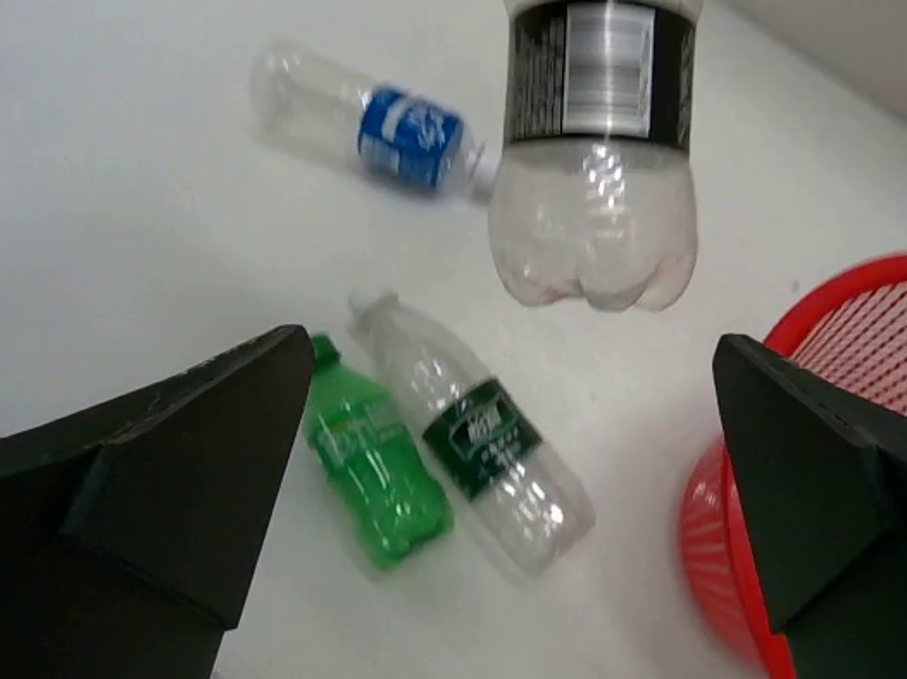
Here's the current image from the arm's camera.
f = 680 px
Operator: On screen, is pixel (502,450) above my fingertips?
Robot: Nope
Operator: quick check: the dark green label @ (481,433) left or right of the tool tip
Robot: left
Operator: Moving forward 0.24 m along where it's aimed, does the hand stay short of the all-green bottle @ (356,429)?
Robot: Nope
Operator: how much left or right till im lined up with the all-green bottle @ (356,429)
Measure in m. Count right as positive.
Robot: -0.111
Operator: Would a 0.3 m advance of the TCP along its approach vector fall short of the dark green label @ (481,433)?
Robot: Nope
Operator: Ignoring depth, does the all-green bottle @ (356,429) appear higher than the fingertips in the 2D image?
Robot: Nope
